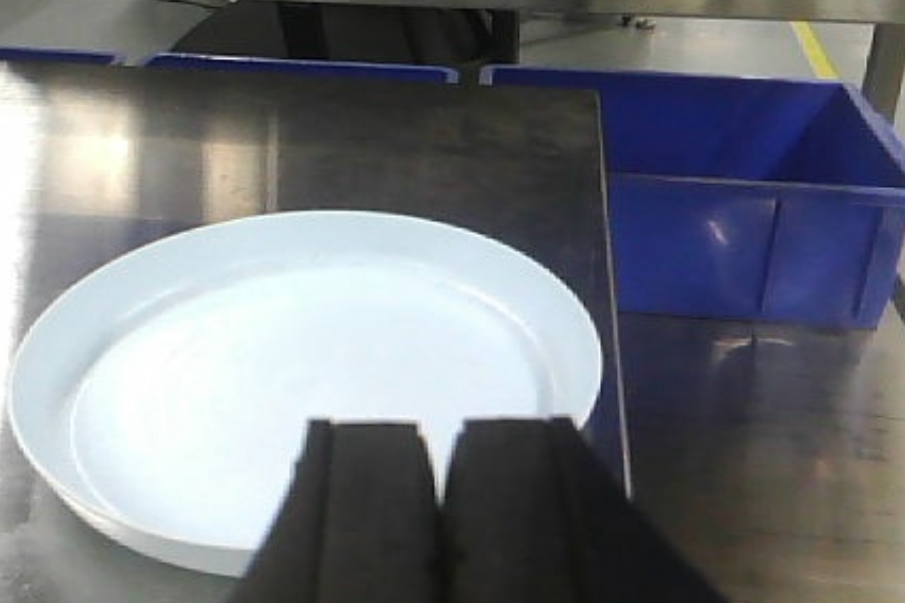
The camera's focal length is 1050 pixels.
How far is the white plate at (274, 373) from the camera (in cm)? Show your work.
Actual size ≈ 17.9 cm
Endpoints: (44, 474), (532, 260)
Apparent size = √((532 − 44)² + (474 − 260)²) = 533 px
Distance = focal length × actual size ÷ apparent size = 1050 × 17.9 ÷ 533 = 35.3 cm
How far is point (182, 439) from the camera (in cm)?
32.4
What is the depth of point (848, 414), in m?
1.027
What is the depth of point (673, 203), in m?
1.113
